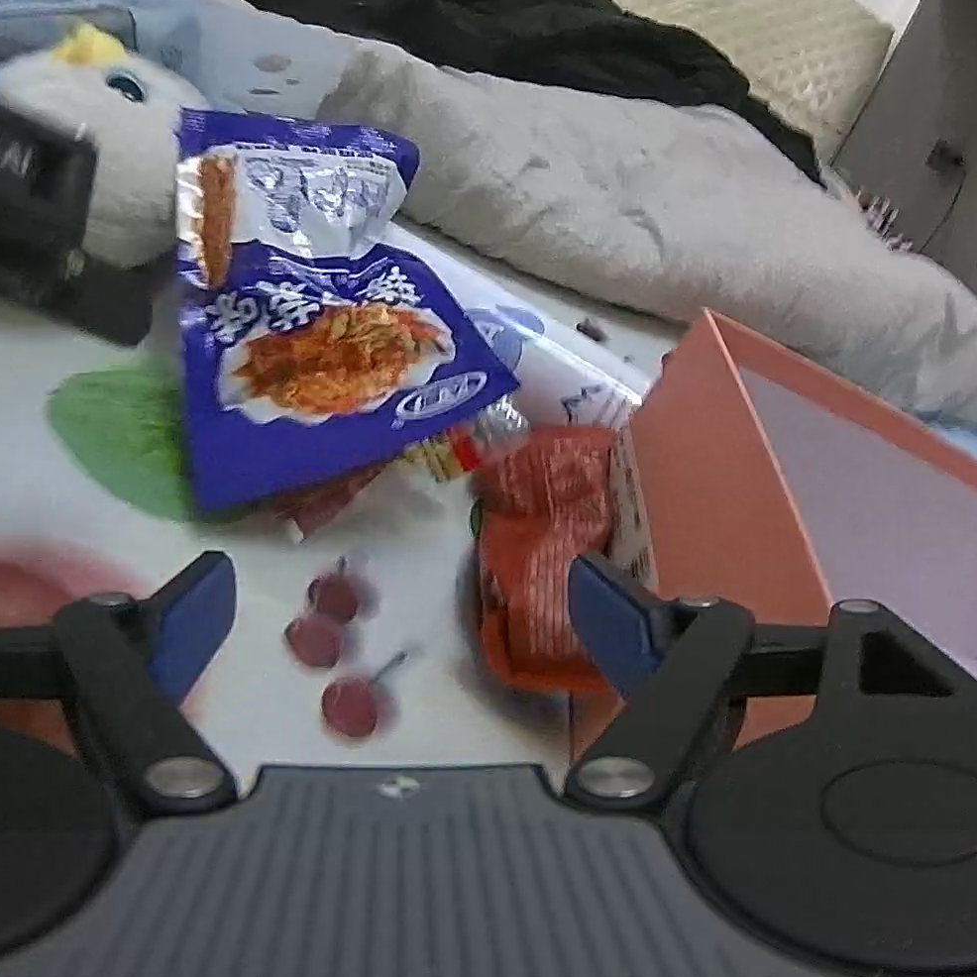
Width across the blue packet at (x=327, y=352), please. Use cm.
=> 11cm
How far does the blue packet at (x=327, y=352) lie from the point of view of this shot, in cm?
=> 28cm
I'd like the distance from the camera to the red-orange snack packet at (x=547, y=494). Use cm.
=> 29cm
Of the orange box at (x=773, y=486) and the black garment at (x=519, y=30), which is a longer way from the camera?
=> The black garment
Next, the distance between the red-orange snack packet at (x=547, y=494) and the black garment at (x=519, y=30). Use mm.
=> 527mm
